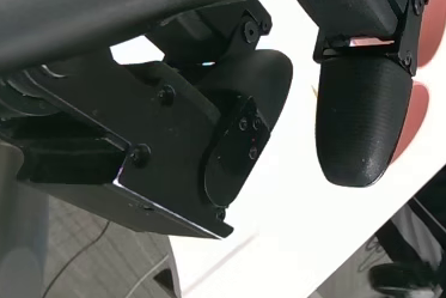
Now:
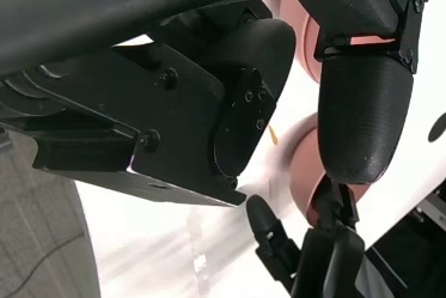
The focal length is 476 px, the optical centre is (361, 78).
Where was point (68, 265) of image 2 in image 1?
hidden
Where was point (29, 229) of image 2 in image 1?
hidden
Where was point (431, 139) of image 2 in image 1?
out of view
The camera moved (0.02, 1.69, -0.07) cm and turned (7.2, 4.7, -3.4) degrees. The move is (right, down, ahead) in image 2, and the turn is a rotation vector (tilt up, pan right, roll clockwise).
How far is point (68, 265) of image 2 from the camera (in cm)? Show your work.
Match in image 1: hidden, so can't triangulate
Depth ~ 113.9 cm
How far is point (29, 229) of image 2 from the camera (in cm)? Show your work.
Match in image 1: hidden, so can't triangulate
Depth ~ 101.6 cm
